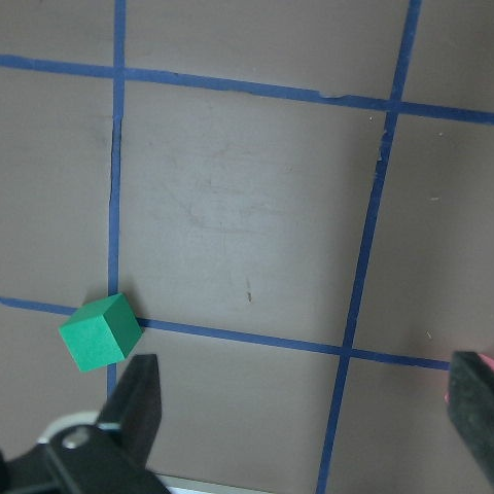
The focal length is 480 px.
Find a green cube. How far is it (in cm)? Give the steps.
Position in the image: (101, 333)
Opposite edges: (69, 349), (134, 317)
Apparent span = √((134 − 69)² + (349 − 317)²) = 72 px
Physical span ≈ 6.6 cm
Distance = focal length × physical span ÷ apparent span = 480 × 6.6 ÷ 72 = 44.0 cm
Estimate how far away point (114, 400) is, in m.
0.116
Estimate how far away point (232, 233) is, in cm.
45.5
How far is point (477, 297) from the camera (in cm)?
45.1
